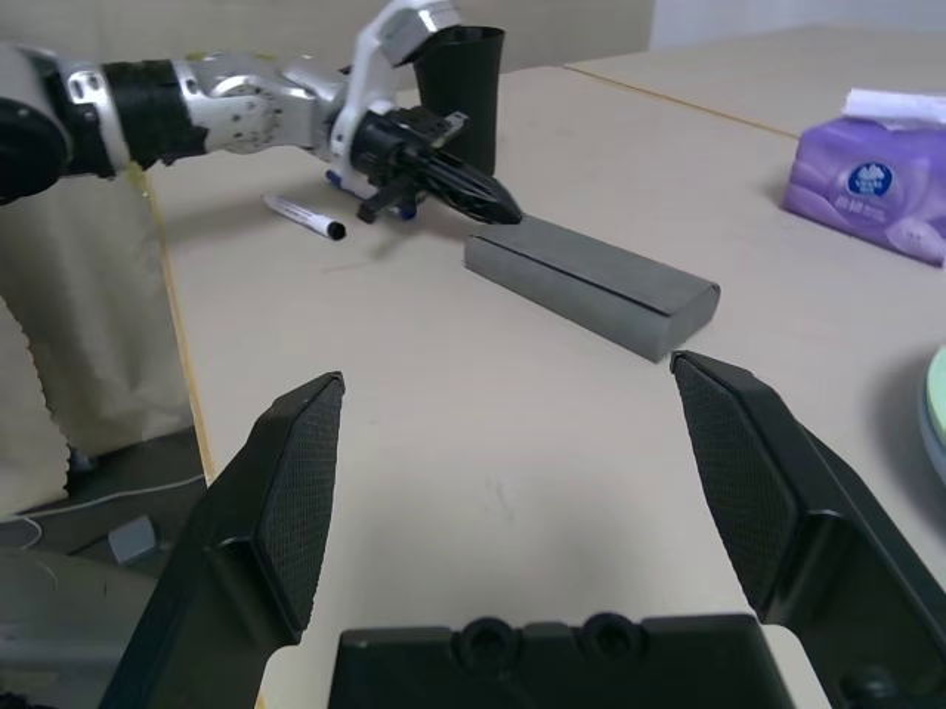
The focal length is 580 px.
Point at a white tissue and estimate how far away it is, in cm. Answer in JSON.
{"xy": [897, 111], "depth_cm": 39.5}
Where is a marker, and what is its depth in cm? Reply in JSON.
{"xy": [322, 225], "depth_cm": 44.5}
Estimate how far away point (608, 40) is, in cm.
123.9
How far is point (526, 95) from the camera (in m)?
0.736
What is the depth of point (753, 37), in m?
0.962
